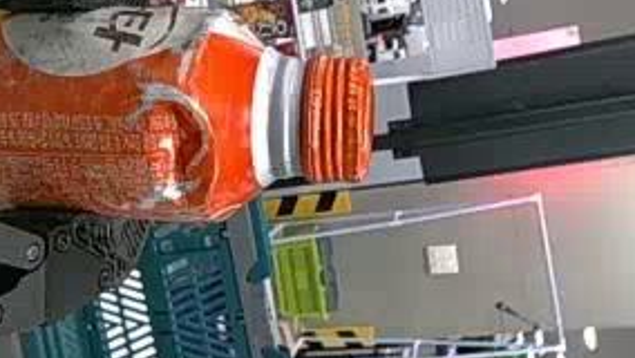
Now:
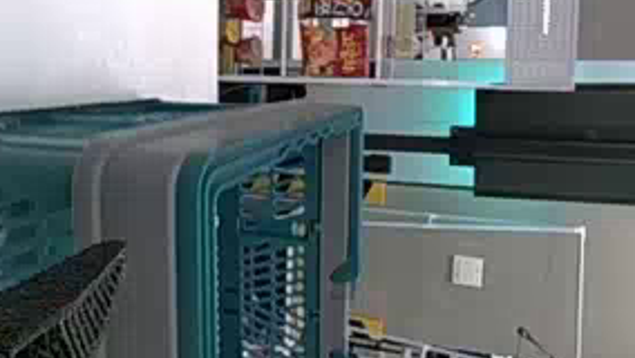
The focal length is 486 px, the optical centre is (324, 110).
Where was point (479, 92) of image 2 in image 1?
[410, 85]
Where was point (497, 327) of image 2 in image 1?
[480, 307]
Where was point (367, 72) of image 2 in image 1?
hidden
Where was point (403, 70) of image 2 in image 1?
hidden
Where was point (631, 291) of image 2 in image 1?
[596, 246]
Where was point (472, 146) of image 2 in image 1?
[413, 137]
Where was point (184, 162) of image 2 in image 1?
out of view
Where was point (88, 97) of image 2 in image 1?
out of view
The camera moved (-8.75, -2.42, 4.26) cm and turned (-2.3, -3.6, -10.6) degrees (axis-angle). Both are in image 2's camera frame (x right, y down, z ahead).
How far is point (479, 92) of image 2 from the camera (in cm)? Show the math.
Match in image 1: (410, 85)
Lens distortion: small
Without the rotation = (410, 85) rotated by (2.3, 3.6, 10.6) degrees = (447, 84)
Parallax in x = 447 - 479 = -32 px
Pixels from centre = 447 - 324 = 123 px
Depth = (focal length * move right - pixels from centre * move ahead) / parallax = (486 * (-8.75) - 123 * 4.26) / (-32) = (-4252.5 - 523.98) / (-32) = -4776.48 / (-32) = 149.3 cm
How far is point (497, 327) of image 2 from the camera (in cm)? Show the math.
Match in image 1: (480, 307)
Lens distortion: small
Without the rotation = (480, 307) rotated by (2.3, 3.6, 10.6) degrees = (474, 316)
Parallax in x = 474 - 497 = -23 px
Pixels from centre = 474 - 324 = 150 px
Depth = (focal length * move right - pixels from centre * move ahead) / parallax = (486 * (-8.75) - 150 * 4.26) / (-23) = (-4252.5 - 639) / (-23) = -4891.5 / (-23) = 212.7 cm
